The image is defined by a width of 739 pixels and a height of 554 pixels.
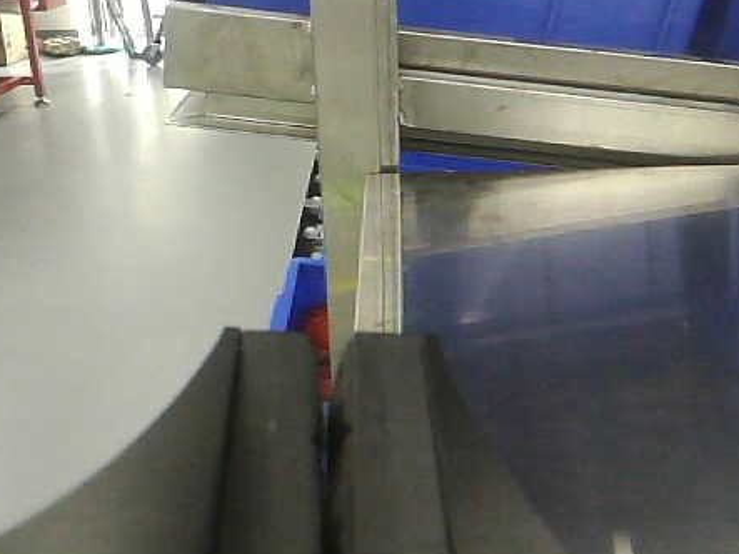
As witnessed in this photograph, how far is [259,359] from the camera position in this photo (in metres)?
0.107

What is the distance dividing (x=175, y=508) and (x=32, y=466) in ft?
4.760

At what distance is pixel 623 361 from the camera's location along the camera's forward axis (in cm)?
38.4

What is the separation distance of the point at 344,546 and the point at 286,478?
0.012 m

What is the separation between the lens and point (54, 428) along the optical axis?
1413mm

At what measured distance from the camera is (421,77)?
24.65 inches

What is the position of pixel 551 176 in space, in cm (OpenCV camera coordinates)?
(13.1, -7.4, 60.9)

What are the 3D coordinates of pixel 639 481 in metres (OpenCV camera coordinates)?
(0.106, 0.080, 0.346)

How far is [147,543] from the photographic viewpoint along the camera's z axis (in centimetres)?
7.0

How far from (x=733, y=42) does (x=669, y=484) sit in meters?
0.532

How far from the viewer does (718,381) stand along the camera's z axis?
0.371m

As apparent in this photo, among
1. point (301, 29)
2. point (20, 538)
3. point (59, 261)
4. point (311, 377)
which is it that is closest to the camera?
point (20, 538)

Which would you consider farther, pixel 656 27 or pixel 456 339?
pixel 656 27

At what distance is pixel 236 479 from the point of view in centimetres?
8.6

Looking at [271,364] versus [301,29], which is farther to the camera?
[301,29]

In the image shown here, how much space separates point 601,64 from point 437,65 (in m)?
0.123

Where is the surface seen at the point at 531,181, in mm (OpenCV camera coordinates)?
(116, -69, 600)

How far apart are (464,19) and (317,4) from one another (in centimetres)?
18.3

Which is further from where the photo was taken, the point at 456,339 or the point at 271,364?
the point at 456,339

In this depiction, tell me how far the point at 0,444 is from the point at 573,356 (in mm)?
1289

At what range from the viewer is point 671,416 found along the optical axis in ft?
1.129

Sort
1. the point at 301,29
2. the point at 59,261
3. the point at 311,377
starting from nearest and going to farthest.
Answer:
the point at 311,377
the point at 301,29
the point at 59,261

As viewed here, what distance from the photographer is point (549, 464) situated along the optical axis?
360 mm
